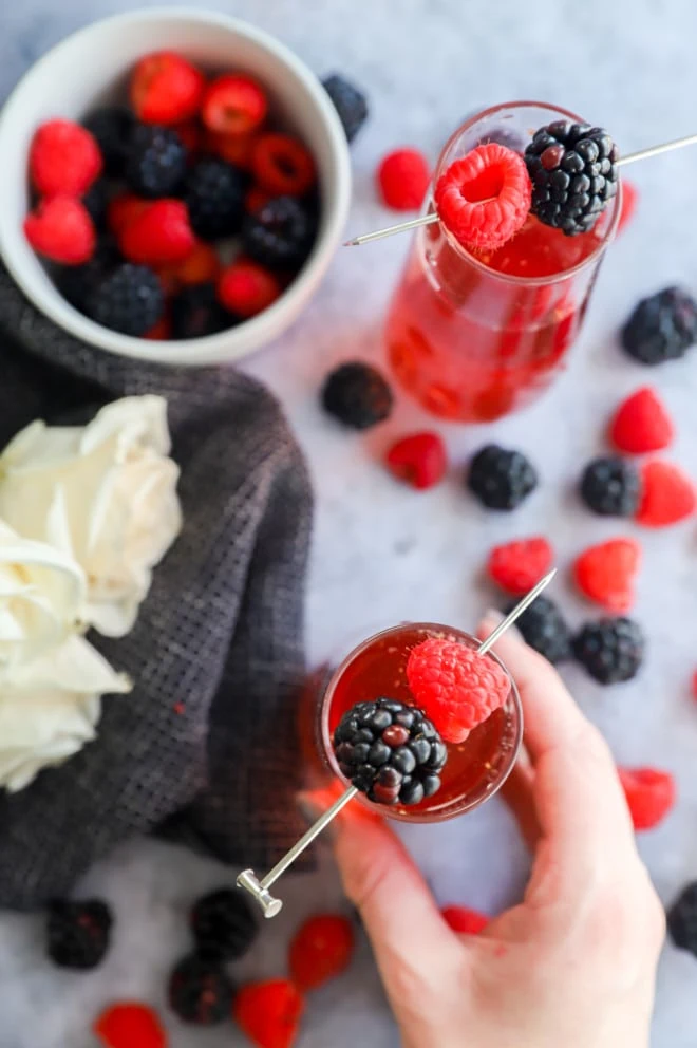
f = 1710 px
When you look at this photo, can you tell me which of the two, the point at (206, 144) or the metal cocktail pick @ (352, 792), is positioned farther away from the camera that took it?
point at (206, 144)
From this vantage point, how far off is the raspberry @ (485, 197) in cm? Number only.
39.0
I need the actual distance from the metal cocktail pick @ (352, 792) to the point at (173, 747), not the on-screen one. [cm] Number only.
9.5
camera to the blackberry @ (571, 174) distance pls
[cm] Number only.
38.5
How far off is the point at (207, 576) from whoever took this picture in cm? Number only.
45.6
